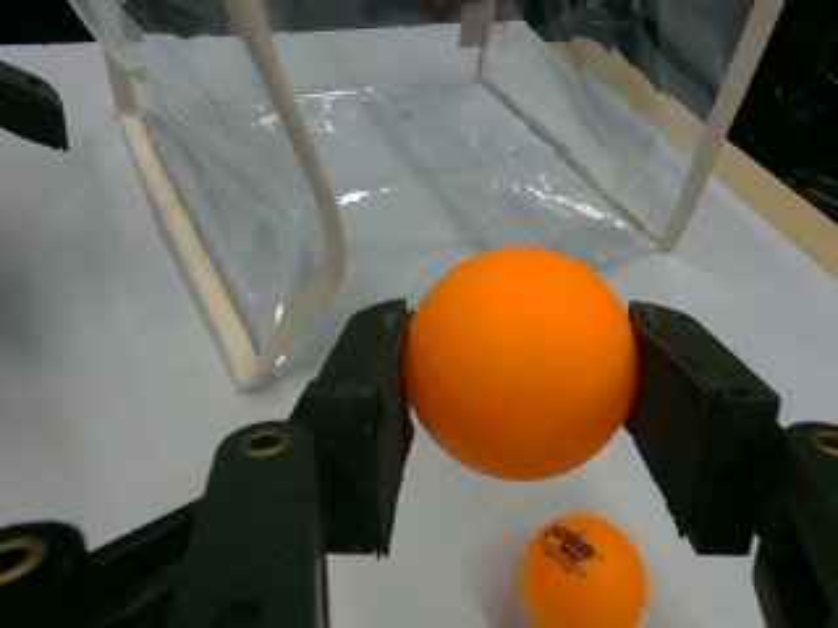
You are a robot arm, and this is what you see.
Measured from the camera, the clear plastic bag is 158 mm away.
